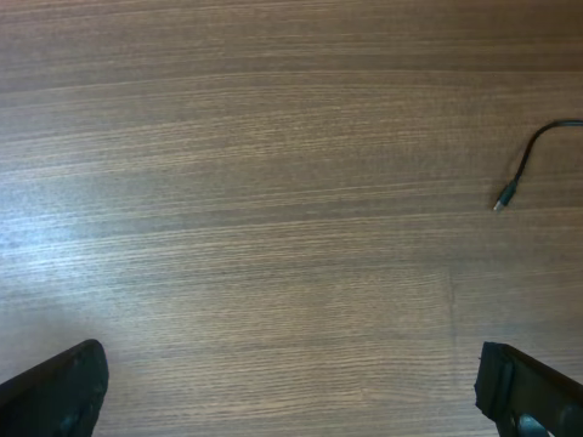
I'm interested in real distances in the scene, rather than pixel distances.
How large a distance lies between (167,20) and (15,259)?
0.791 ft

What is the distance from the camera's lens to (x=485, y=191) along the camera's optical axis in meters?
0.324

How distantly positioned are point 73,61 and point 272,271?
253mm

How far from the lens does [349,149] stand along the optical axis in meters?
0.330

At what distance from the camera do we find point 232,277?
32.0 centimetres

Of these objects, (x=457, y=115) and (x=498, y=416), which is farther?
(x=457, y=115)

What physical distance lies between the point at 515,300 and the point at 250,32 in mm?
317

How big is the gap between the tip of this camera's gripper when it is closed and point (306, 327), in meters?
0.225

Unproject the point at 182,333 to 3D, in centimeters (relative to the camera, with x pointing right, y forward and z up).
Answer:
(-8.6, 31.5, -9.1)

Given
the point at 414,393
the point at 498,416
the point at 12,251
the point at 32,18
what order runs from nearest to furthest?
the point at 498,416
the point at 414,393
the point at 12,251
the point at 32,18

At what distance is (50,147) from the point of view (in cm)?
33.7

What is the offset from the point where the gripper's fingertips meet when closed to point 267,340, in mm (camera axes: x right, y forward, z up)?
(-20, 218, -62)

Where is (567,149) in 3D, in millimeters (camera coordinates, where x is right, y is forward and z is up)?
(234, 326, 58)

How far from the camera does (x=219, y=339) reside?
12.36 inches

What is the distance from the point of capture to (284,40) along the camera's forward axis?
343mm

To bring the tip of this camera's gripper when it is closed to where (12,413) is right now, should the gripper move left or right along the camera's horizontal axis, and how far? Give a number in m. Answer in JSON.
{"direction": "left", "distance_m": 0.047}

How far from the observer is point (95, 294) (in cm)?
32.1

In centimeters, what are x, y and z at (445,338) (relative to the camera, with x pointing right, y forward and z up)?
(12.2, 31.0, -9.5)

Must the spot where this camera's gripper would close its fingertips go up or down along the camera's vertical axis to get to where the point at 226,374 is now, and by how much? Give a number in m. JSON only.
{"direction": "down", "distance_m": 0.088}

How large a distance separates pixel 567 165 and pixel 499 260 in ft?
0.332

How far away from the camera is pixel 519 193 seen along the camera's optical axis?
1.059ft

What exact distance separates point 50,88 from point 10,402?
1.160 feet

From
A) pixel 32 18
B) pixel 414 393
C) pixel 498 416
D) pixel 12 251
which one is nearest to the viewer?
pixel 498 416

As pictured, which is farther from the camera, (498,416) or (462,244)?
(462,244)

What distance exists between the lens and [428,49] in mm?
340

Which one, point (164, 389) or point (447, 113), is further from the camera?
point (447, 113)

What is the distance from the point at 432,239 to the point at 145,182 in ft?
0.796
